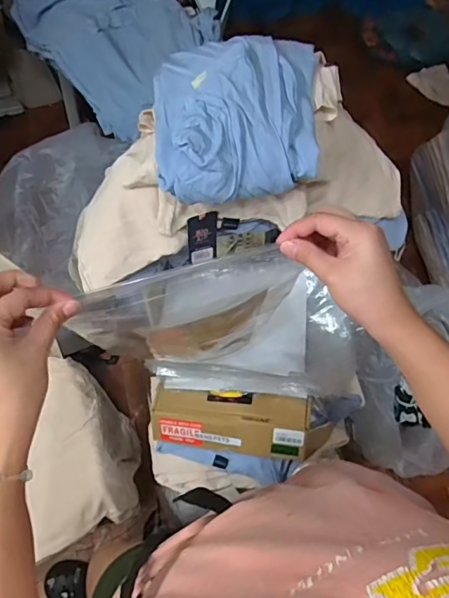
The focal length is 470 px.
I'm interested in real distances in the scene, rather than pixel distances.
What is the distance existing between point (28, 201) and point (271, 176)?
0.78 metres

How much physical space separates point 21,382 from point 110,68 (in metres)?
1.04

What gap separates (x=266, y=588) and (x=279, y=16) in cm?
205.5

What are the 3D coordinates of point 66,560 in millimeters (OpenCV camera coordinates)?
(-401, 667, 1198)

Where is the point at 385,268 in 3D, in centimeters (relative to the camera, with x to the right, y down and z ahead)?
(12.3, -2.3, 35.9)

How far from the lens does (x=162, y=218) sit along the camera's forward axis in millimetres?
661

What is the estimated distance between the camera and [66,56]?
1158mm

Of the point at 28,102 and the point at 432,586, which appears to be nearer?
the point at 432,586

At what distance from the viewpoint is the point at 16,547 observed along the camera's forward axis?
304mm

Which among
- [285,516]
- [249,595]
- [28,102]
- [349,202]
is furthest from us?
[28,102]

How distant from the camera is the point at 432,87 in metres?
1.84

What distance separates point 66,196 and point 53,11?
1.734 ft

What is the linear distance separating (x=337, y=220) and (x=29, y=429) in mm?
271

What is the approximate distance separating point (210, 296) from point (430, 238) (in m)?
0.93

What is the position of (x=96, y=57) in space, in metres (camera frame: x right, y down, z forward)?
(-0.314, -0.594, 1.156)

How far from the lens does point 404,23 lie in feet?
6.12

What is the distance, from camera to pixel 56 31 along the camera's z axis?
1204 millimetres

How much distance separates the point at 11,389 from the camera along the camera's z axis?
1.034 feet

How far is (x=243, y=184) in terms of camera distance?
589 millimetres

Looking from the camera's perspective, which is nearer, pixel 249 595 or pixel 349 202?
pixel 249 595

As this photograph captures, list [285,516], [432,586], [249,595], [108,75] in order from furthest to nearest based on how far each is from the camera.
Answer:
1. [108,75]
2. [285,516]
3. [249,595]
4. [432,586]

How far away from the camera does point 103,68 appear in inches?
45.07

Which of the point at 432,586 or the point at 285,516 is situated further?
the point at 285,516
